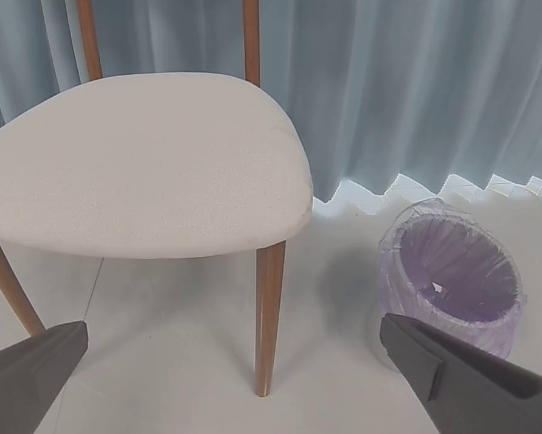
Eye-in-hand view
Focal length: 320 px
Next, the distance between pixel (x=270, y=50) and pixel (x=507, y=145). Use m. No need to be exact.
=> Best guess: 0.78 meters.
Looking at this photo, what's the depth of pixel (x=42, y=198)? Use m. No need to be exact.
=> 0.24 meters, roughly.
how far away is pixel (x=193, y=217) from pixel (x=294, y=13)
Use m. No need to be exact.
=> It's about 0.57 meters.
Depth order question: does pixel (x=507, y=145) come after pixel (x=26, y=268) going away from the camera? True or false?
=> True
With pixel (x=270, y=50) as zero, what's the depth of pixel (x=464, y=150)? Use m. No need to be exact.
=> It's 0.32 meters farther away.
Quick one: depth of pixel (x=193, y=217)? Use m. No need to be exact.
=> Close to 0.24 meters.
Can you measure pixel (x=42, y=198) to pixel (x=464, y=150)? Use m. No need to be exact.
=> roughly 1.09 meters
